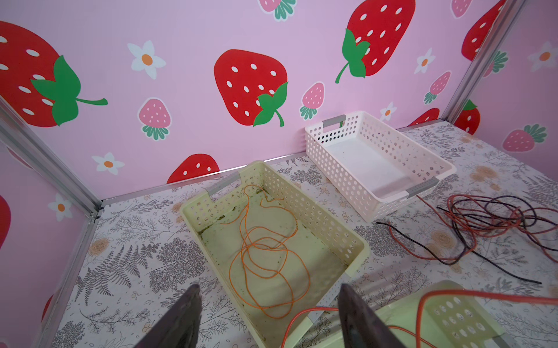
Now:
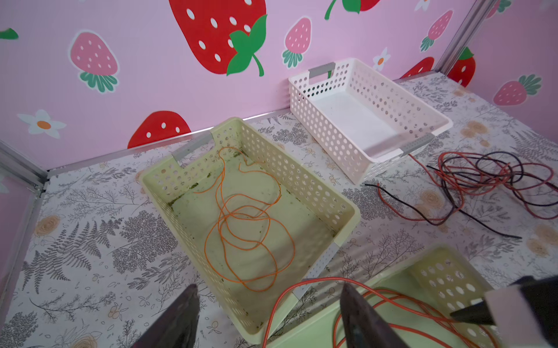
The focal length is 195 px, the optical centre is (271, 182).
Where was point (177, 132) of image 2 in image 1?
[208, 171]
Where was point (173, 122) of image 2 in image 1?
[206, 162]
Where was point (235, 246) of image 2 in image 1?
[255, 274]
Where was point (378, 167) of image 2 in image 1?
[387, 206]
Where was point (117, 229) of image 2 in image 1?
[155, 252]
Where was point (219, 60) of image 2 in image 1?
[248, 115]
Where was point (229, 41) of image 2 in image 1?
[257, 101]
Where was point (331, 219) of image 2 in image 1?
[344, 253]
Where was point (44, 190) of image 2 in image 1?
[98, 217]
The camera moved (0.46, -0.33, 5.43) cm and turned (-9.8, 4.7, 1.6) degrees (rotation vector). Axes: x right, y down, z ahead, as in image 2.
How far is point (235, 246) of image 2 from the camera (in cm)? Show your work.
Match in image 1: (255, 274)
Lens distortion: small, but non-square pixels can throw off triangulation
Depth by eye ~ 33.1 cm
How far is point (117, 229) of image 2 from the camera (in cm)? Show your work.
Match in image 1: (155, 252)
Lens distortion: small
Without the rotation = (155, 252) rotated by (9.8, -4.7, -1.6) degrees = (140, 222)
Disparity in x = 140 - 117 = 23 px
Pixels from centre = 140 - 271 = -131 px
Depth = (focal length * move right - pixels from centre * move ahead) / disparity = (195 * 0.46 - (-131) * 5.43) / 23 = (89.7 - (-711.33)) / 23 = 801.03 / 23 = 34.8 cm
